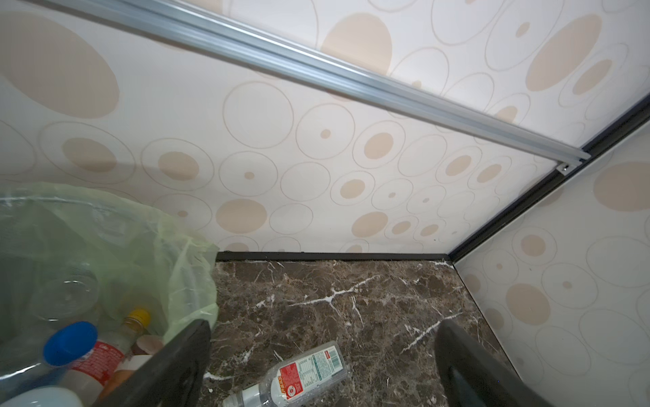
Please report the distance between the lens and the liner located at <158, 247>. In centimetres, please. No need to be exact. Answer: ~21 centimetres.
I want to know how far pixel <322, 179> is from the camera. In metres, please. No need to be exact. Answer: ~0.47 metres.
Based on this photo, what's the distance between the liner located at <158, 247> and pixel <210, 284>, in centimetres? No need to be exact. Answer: ~6 centimetres.
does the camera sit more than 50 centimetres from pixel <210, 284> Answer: Nope.
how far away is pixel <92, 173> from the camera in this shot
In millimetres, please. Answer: ~352 millimetres.
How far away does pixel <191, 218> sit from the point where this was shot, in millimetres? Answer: ~464 millimetres.
